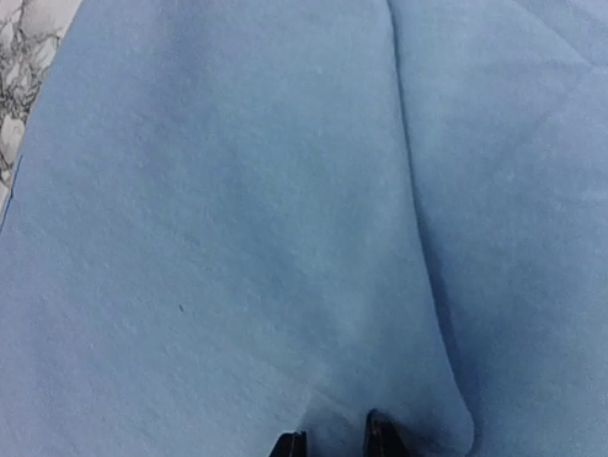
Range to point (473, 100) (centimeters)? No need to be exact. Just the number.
9
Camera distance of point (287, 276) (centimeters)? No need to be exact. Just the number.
11
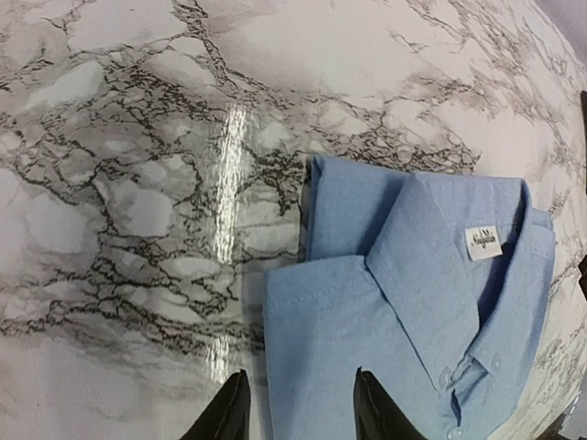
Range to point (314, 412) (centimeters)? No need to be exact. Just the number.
13
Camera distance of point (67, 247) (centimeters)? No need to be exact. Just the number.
11
